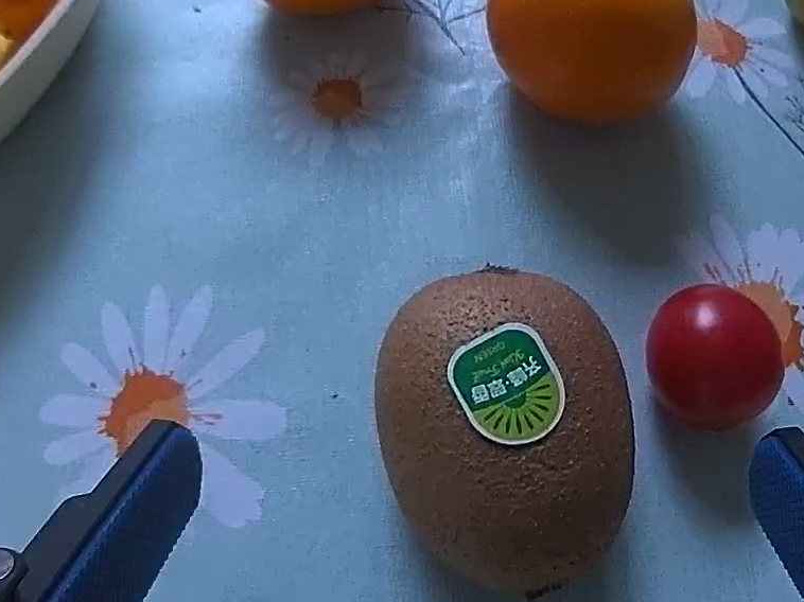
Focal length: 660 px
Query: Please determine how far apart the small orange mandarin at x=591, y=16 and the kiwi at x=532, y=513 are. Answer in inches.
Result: 4.4 in
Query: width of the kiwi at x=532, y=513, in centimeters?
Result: 4.7 cm
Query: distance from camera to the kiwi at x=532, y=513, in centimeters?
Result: 10.5 cm
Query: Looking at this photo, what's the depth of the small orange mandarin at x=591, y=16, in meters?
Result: 0.150 m
